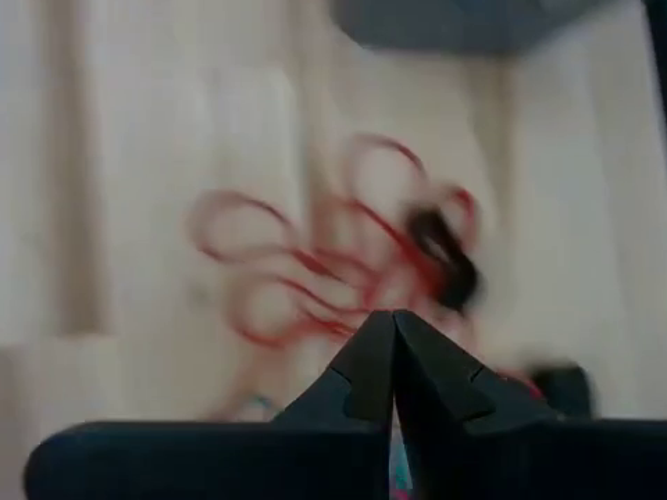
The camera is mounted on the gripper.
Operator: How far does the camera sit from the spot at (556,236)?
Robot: Roughly 24.1 centimeters.
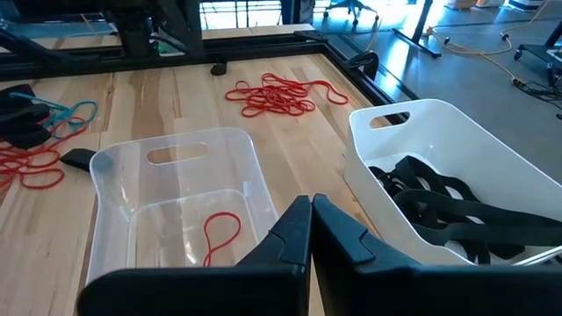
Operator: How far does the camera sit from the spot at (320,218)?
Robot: Roughly 8.3 centimeters.
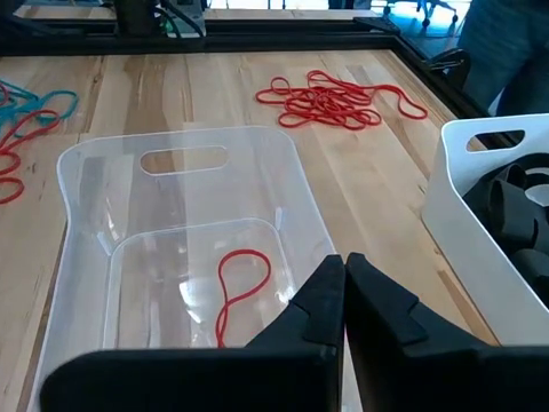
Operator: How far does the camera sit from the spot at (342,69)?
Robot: Roughly 50.7 centimeters.
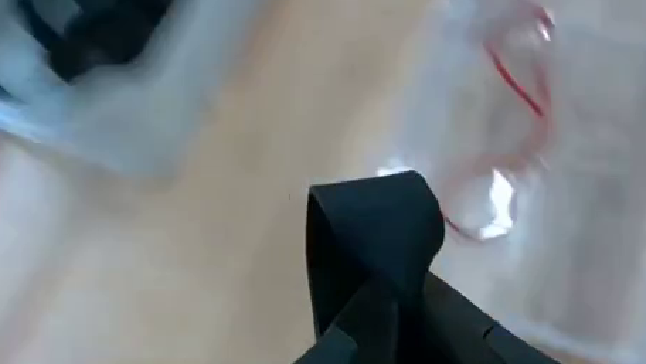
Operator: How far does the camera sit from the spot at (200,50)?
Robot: Roughly 23.3 centimeters.
